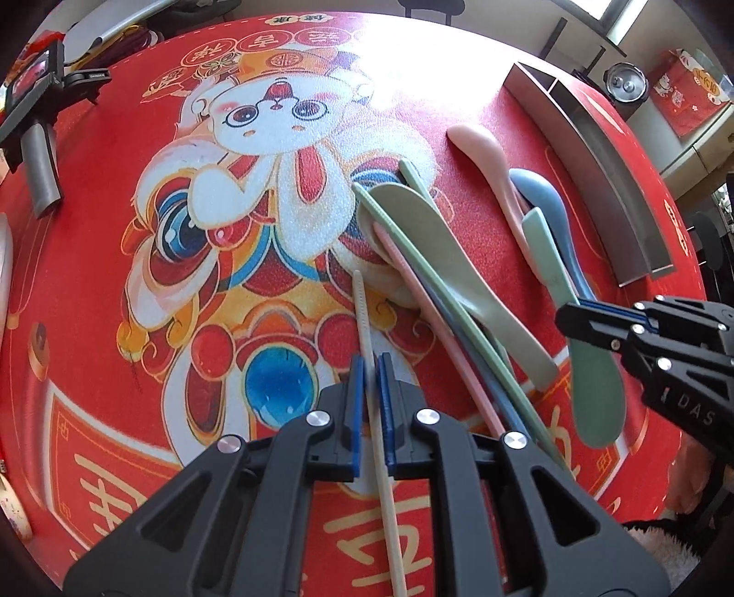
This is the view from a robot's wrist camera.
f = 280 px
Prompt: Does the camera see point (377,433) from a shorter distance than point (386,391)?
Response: no

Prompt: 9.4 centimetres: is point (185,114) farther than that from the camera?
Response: yes

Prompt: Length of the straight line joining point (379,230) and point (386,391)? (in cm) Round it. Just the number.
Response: 8

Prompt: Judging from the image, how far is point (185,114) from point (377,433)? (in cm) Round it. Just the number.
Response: 28

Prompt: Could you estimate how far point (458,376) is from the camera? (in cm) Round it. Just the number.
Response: 14

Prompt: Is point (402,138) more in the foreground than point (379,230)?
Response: no

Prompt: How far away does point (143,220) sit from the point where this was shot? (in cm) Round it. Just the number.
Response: 14

